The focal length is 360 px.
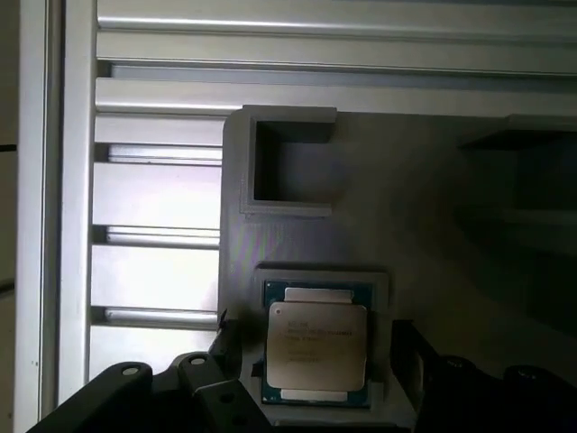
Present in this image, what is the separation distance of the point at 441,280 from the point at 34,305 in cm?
19.5

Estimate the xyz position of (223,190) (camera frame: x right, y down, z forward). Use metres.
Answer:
(-0.031, -0.014, 0.165)

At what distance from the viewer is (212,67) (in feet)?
0.556

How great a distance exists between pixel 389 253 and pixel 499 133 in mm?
66

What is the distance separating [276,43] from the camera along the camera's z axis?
0.547ft

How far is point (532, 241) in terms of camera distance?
0.162 m

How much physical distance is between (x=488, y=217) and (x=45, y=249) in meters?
0.202

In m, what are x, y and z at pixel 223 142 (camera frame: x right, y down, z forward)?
(-0.031, -0.036, 0.165)

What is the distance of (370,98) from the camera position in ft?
0.543

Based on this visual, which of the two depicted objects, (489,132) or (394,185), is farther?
(394,185)

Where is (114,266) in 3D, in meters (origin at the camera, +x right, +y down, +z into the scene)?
(-0.085, 0.022, 0.173)

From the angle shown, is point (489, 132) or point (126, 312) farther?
point (126, 312)

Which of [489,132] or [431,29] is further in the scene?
[431,29]

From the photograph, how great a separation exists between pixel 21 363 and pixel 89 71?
0.146 m

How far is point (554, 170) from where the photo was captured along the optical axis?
0.138 m

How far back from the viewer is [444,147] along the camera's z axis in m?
0.162

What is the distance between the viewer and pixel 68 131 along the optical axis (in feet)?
0.557

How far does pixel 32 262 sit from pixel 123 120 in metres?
0.082

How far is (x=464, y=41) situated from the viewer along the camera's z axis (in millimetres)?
166

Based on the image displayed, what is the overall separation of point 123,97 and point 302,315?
132 millimetres

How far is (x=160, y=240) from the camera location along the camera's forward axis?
0.568 feet
